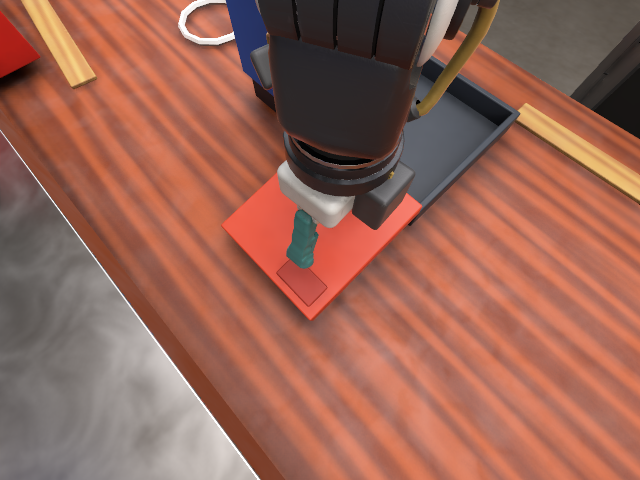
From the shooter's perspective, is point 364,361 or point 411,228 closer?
point 364,361

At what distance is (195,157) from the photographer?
404 mm

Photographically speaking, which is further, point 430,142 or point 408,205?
point 430,142

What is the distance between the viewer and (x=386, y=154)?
5.86 inches

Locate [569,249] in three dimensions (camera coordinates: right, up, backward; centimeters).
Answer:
(28.3, -1.1, -36.0)

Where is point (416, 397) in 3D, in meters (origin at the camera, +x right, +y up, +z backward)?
(0.092, -0.150, -0.302)

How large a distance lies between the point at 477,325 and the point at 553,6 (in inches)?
87.06

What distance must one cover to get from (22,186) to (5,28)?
25.5 cm

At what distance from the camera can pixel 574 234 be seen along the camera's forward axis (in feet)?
1.205

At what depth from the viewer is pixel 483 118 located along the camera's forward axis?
0.421 metres

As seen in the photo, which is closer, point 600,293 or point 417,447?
point 417,447

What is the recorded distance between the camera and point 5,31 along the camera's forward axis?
0.398 metres

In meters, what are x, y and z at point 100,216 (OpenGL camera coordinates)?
(-0.257, 0.028, -0.372)

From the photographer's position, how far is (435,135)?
410 millimetres

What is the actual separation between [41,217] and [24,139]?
0.206 meters

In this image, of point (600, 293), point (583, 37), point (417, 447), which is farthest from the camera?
point (583, 37)

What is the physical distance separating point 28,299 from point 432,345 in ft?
1.198

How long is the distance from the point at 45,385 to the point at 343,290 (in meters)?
0.260

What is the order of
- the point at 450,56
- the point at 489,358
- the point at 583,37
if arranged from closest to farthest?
the point at 489,358 < the point at 450,56 < the point at 583,37

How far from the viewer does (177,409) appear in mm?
235

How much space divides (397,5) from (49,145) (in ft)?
1.624

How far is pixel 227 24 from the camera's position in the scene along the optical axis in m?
0.500

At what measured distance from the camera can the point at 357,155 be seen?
15.0cm
